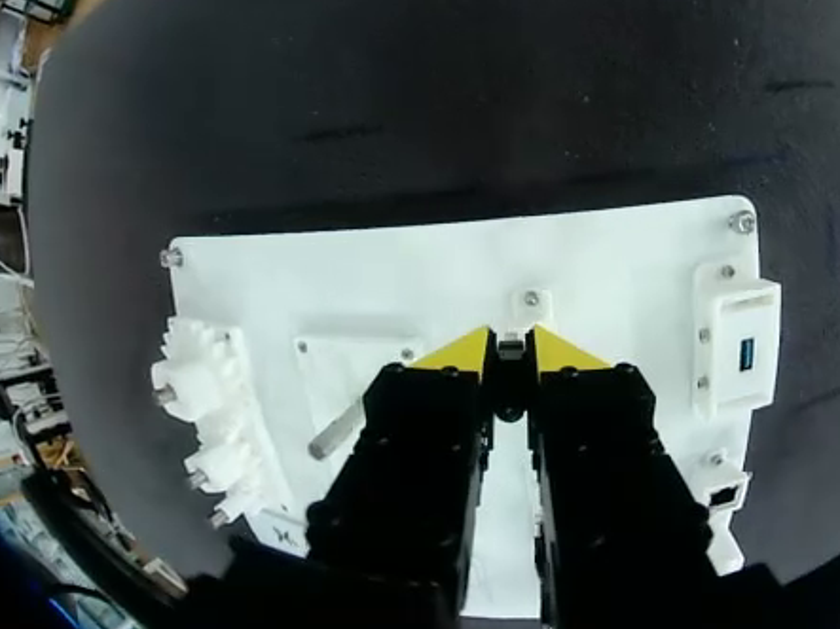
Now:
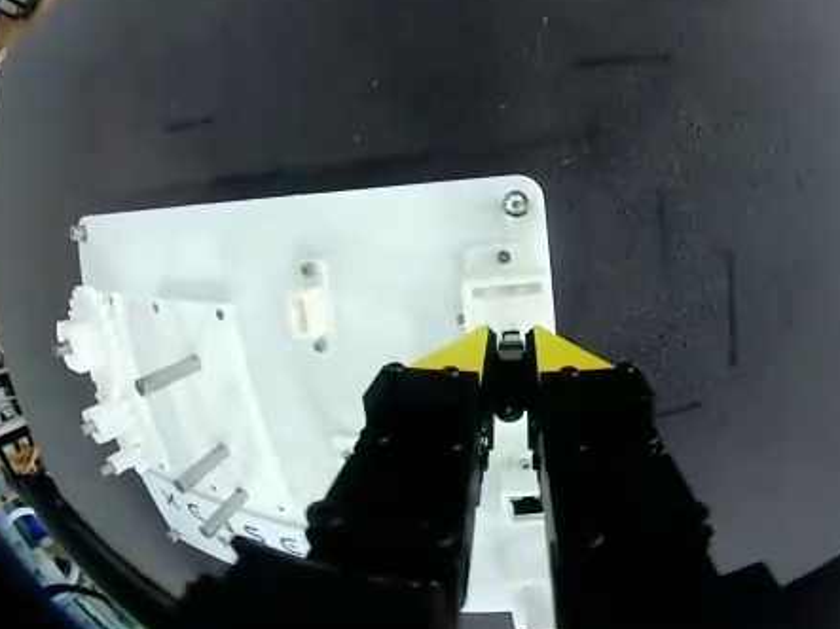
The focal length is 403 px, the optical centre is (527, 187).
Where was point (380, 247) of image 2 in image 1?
[610, 269]
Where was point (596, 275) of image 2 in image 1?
[784, 283]
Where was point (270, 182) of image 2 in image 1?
[463, 201]
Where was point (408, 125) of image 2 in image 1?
[628, 143]
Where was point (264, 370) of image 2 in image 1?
hidden
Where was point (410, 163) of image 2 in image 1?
[632, 182]
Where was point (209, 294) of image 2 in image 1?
[380, 328]
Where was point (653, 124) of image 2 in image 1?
[825, 146]
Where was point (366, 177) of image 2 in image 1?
[586, 196]
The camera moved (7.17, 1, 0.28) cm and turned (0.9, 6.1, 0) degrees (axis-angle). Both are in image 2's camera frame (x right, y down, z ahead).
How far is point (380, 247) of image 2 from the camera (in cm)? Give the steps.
In image 1: (610, 269)
Lens distortion: too large to triangulate
Depth by eye ≈ 14.6 cm
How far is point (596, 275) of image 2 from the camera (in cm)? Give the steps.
In image 1: (784, 283)
Lens distortion: too large to triangulate
Depth by eye ≈ 15.9 cm
